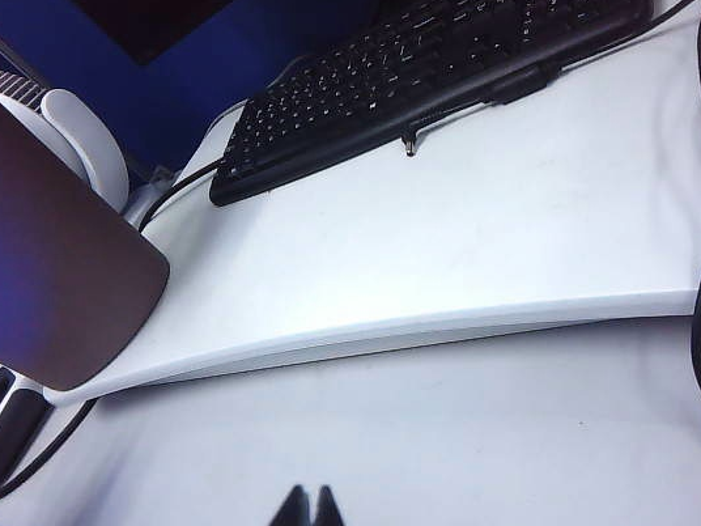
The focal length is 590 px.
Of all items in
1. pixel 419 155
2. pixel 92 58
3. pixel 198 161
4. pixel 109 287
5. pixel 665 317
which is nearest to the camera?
pixel 665 317

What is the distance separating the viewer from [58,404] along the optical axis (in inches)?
22.76

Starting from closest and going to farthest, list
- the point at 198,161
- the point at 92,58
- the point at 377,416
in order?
the point at 377,416
the point at 198,161
the point at 92,58

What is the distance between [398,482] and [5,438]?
51.9 centimetres

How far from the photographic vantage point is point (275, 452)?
1.354ft

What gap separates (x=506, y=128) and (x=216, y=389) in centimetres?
31.4

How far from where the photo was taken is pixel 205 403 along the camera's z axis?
503 millimetres

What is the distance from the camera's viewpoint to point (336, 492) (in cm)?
35.7

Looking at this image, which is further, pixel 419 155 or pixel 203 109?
pixel 203 109

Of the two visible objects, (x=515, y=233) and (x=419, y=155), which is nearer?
(x=515, y=233)

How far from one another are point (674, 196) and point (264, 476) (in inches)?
11.84

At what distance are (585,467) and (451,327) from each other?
9.4 cm

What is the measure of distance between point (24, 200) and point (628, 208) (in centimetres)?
43.7

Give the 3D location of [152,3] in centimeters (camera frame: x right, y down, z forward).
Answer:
(-19.3, -25.4, 58.9)

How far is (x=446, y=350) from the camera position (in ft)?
1.219

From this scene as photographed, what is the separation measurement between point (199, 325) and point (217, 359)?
0.169ft

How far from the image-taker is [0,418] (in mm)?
654

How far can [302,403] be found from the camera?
425 millimetres

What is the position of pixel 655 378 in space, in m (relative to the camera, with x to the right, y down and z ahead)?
(0.144, 0.055, 0.279)

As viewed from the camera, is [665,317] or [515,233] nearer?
[665,317]

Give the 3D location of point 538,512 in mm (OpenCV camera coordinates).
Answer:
(87, 115, 275)

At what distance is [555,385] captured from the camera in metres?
0.310

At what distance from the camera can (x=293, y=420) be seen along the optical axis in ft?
1.379
